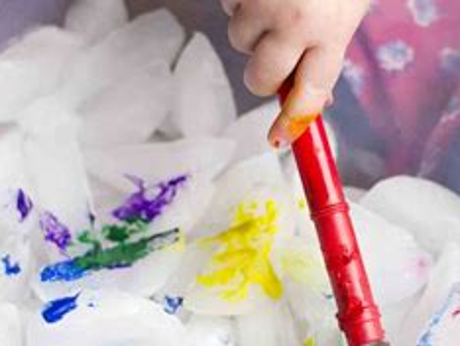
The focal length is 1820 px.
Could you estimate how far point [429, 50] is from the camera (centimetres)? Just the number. 76.3
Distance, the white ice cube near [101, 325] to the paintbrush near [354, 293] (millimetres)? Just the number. 98
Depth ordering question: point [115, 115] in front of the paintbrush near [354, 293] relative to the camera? No
